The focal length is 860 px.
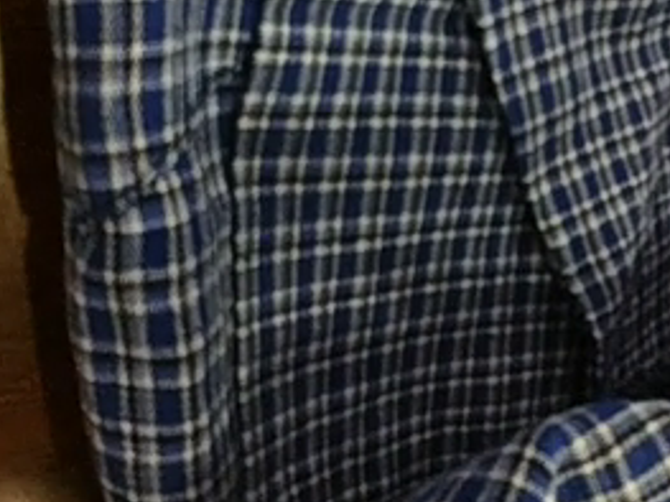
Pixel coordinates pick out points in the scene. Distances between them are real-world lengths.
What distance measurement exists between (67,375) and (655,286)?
0.362 feet

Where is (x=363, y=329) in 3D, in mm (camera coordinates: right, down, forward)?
(4, 11, 123)

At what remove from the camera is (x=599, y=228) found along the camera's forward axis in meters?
0.143

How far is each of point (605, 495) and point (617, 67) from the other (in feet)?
0.248

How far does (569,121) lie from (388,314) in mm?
44

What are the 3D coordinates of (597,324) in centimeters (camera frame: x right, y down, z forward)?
(4.6, 1.4, 14.8)

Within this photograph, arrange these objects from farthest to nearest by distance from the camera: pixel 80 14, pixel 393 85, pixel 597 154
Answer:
1. pixel 597 154
2. pixel 393 85
3. pixel 80 14

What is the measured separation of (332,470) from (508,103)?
6.0cm

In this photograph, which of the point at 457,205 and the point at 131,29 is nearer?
the point at 131,29

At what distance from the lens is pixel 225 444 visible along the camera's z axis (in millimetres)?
106

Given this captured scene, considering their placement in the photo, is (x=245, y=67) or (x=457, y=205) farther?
(x=457, y=205)

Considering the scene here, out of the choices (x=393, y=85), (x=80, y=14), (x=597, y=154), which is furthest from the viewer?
(x=597, y=154)

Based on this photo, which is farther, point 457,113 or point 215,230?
point 457,113

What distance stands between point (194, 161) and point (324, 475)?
5.2cm

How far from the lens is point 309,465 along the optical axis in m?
0.120

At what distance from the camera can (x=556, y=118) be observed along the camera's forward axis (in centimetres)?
13.2

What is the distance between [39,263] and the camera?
3.92 inches

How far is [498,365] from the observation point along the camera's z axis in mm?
142

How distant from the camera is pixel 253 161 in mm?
103

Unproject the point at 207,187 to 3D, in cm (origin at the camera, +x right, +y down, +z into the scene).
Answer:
(-1.4, -0.7, 9.5)

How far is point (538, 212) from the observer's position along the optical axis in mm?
136

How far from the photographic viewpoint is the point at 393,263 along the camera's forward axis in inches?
4.86
